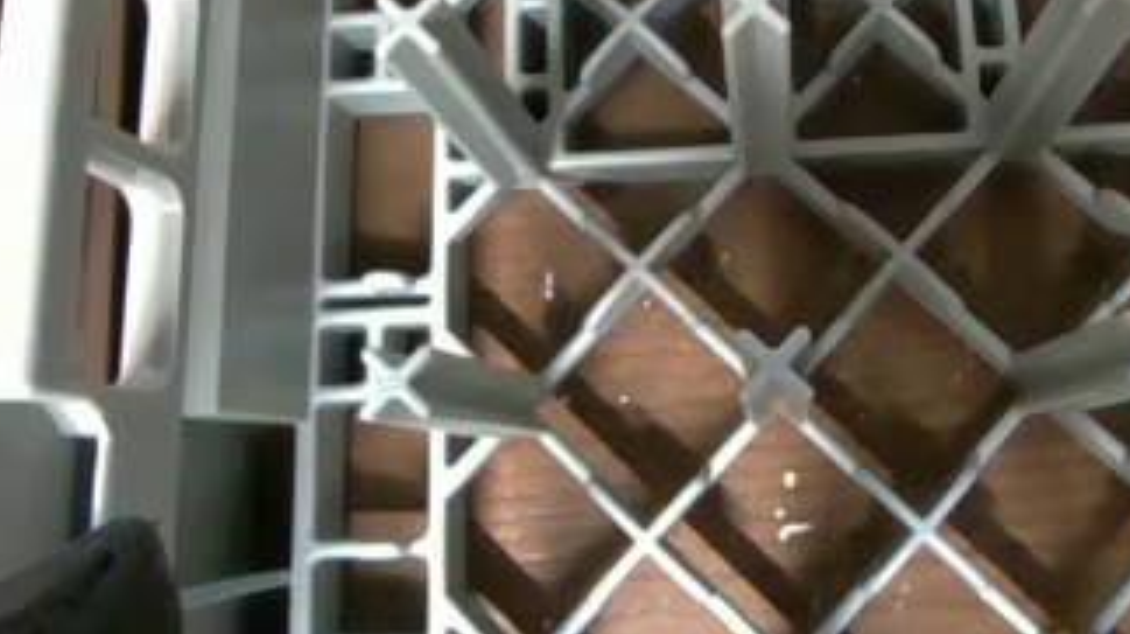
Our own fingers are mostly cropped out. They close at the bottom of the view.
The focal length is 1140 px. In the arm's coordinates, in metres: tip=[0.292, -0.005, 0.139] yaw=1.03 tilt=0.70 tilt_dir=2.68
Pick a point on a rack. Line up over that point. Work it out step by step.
Rack: at (760, 99)
Going straight down, the gripper lands at: (759, 552)
Gap right in the image ≈ 0.001 m
Gap up in the image ≈ 0.075 m
Image right, in the arm's axes = (cos(yaw), sin(yaw)) = (cos(1.03), sin(1.03)) = (0.515, 0.857)
Image up, in the arm's axes = (-sin(yaw), cos(yaw)) = (-0.857, 0.515)
Move = gap right × image right + gap up × image up = 0.001 × (0.515, 0.857) + 0.075 × (-0.857, 0.515) = (-0.064, 0.039) m
New position = tip + move = (0.292, -0.005) + (-0.064, 0.039) = (0.228, 0.034) m
Length of the move = √((-0.064)² + 0.039²) = 0.075 m
Lined up before moving (within 0.02 m)? 0.075 ≥ 0.02, so no
